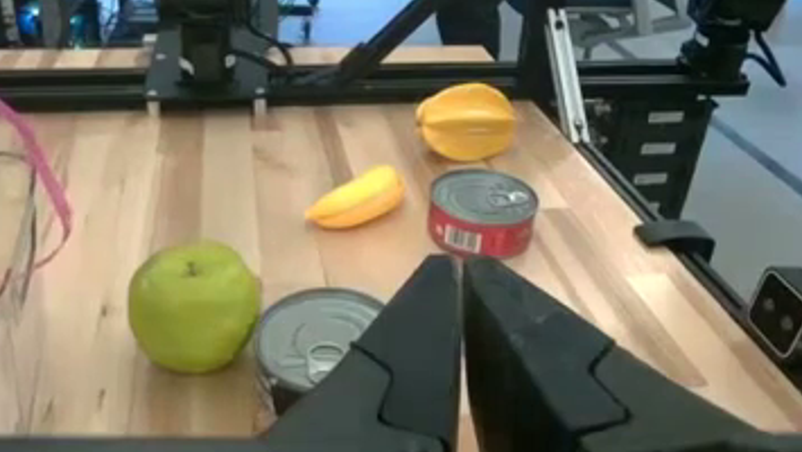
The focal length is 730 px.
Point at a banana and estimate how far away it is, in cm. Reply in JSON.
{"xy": [367, 197], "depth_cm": 57.6}
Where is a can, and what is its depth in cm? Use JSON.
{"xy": [482, 200], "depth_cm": 56.5}
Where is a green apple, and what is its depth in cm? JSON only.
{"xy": [197, 285], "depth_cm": 40.6}
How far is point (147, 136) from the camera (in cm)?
70.0
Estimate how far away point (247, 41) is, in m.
0.82
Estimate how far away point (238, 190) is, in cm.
62.0
